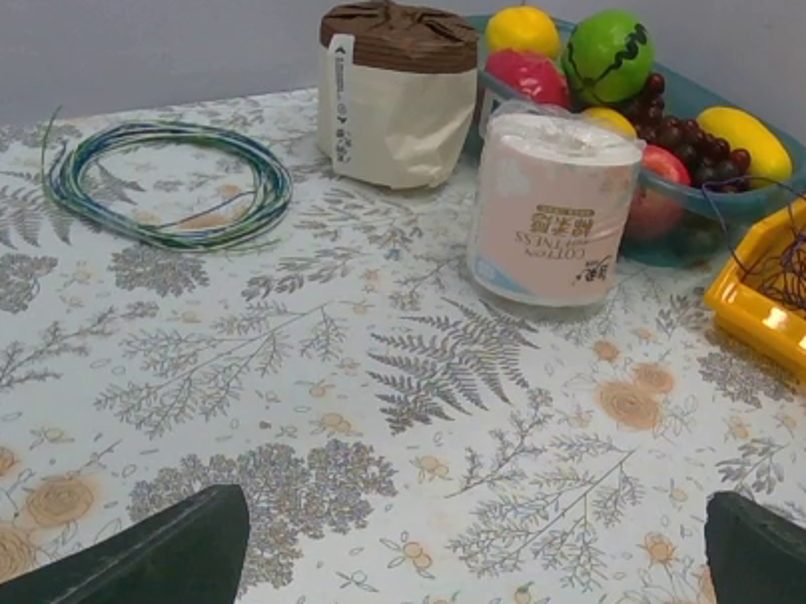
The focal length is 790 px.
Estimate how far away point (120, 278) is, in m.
0.486
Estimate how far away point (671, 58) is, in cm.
83.6
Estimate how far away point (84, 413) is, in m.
0.401
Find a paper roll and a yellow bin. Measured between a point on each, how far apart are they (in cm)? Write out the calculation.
Paper roll: pixel (557, 174), depth ≈ 49.6 cm
Yellow bin: pixel (783, 333), depth ≈ 56.4 cm
Offset across the image ≈ 19.4 cm
Depth offset = 56.4 − 49.6 = 6.8 cm
Distance = √(offset across the image² + depth offset²) = √(19.4² + 6.8²) = 20.6 cm
